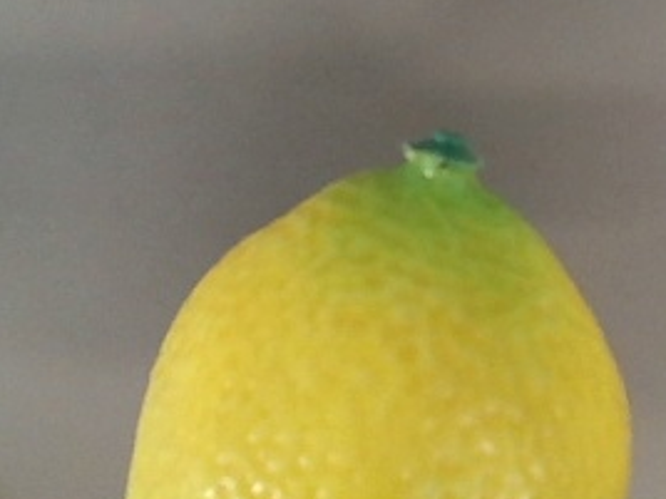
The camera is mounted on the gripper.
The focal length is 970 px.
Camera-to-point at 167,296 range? around 0.341 m
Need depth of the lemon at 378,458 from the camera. around 0.104 m
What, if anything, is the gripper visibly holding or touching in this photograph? No gripper is visible
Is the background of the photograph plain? Yes, it is plain
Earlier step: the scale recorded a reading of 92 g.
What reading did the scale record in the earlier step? 92 g
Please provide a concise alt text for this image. A close-up of a yellow lemon with a green tip against a plain grey background.
